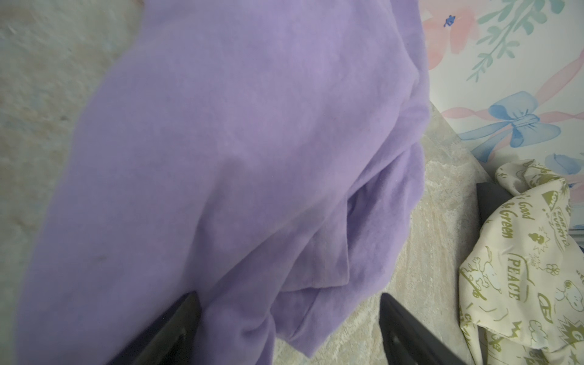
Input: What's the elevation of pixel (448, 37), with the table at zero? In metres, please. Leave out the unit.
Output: 0.046
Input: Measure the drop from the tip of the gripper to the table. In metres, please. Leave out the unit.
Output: 0.036
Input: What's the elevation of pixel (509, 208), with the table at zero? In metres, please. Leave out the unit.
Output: 0.049
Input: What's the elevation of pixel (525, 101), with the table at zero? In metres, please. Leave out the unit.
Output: 0.081
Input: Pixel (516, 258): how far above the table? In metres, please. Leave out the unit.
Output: 0.050
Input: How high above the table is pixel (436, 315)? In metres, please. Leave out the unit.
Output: 0.000
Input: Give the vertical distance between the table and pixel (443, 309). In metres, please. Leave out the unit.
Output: 0.000
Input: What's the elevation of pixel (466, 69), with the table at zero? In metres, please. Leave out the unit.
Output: 0.044
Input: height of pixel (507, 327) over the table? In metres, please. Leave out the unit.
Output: 0.035
